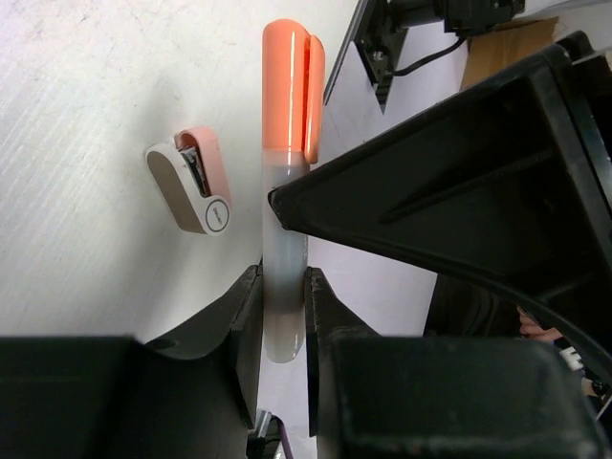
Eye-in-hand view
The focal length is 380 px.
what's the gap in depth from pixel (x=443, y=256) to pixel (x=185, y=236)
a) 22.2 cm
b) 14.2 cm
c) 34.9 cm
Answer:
b
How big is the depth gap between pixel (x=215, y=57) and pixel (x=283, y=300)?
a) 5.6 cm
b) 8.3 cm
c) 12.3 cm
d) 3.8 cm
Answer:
c
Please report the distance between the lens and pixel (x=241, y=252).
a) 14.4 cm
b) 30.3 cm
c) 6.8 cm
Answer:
b
